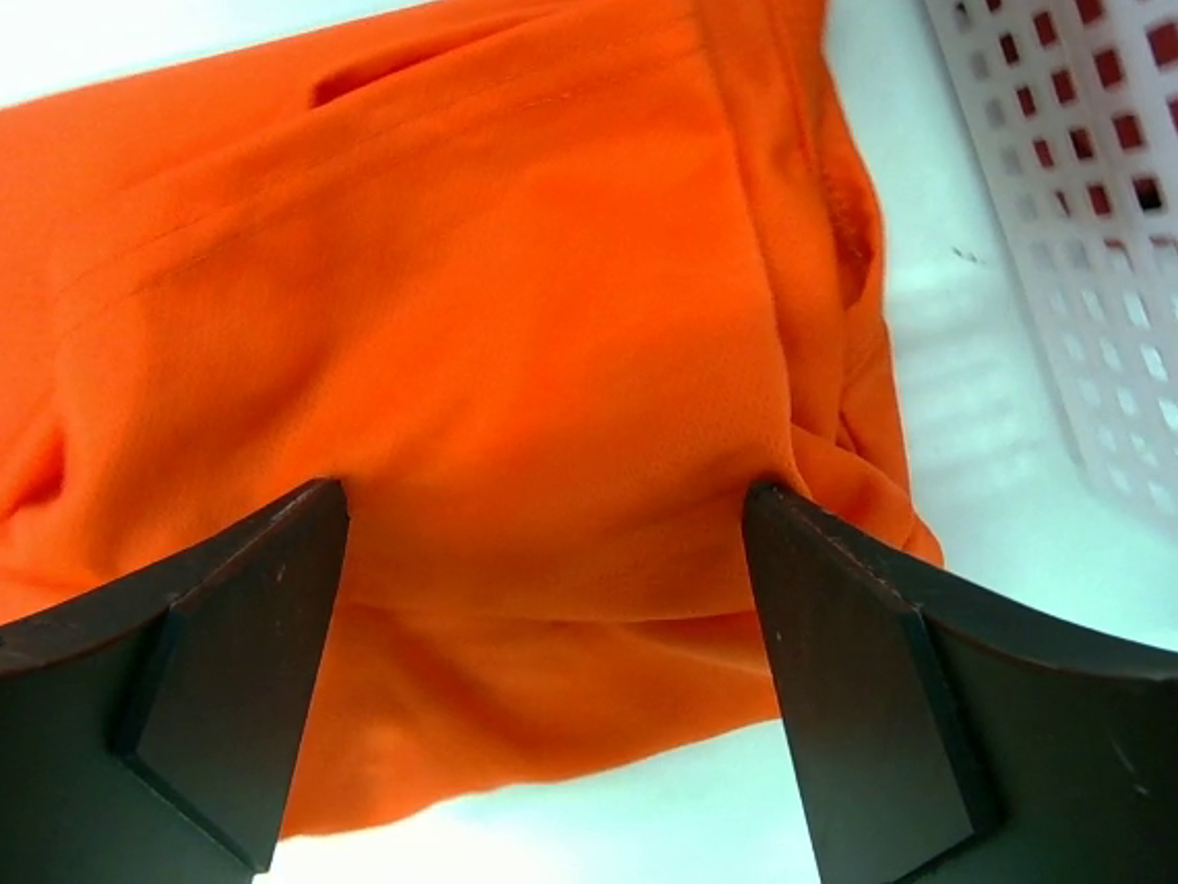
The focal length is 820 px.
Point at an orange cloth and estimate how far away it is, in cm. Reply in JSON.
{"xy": [513, 259], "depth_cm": 13.8}
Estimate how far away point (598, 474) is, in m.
0.13
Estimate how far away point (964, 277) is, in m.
0.19
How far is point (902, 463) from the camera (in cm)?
15.8
